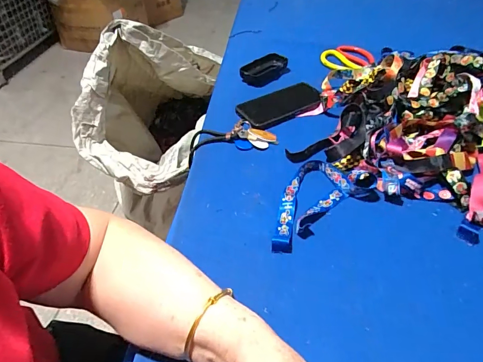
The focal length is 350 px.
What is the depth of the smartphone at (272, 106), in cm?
63.4
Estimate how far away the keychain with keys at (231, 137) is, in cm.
57.0
